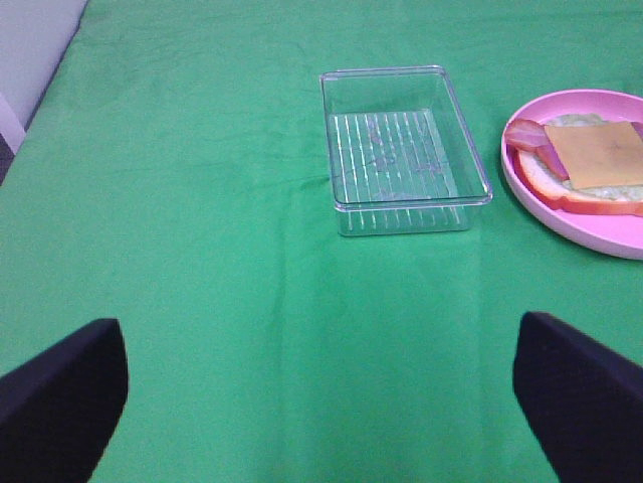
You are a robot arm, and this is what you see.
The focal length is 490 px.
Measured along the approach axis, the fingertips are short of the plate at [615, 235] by 0.299 m.
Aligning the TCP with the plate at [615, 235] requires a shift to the right.
